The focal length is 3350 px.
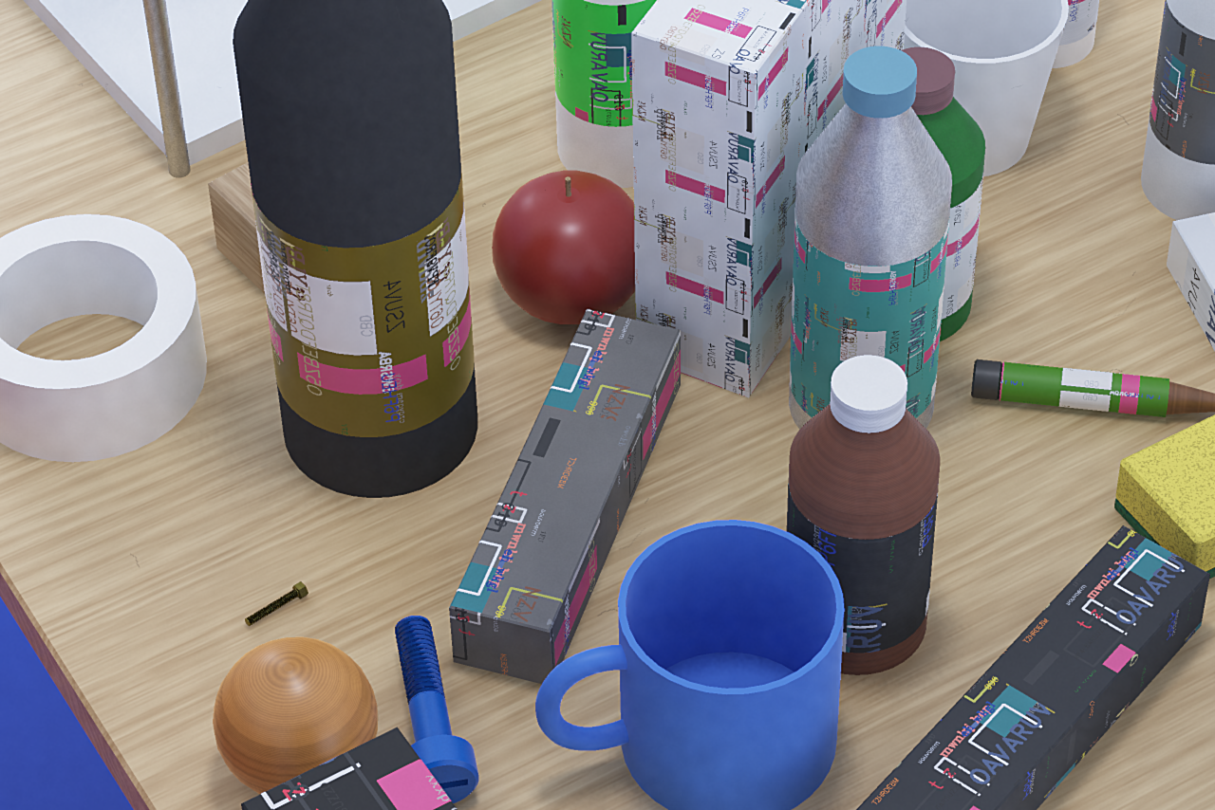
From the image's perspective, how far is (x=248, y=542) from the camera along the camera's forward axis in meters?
1.47

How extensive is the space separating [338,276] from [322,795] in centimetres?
25.0

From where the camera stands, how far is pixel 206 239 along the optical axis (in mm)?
1597

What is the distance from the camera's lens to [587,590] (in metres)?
1.43

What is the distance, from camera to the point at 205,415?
4.983ft

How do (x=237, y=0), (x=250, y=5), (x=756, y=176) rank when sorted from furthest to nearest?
1. (x=237, y=0)
2. (x=756, y=176)
3. (x=250, y=5)

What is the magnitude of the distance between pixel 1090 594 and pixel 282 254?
364 millimetres

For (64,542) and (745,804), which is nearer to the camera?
(745,804)

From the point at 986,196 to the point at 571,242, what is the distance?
0.22 metres

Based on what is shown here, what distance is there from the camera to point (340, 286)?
1387 mm

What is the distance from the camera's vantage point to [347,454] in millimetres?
1464

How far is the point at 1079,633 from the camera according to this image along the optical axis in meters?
1.38

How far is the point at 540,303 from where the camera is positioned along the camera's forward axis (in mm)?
1521

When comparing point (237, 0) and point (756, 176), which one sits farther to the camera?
point (237, 0)

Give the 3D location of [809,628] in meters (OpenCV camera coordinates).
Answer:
(0.083, 0.092, 1.378)

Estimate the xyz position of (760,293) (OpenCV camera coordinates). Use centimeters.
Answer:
(6.8, -4.9, 148.3)

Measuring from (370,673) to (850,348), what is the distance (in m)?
0.25
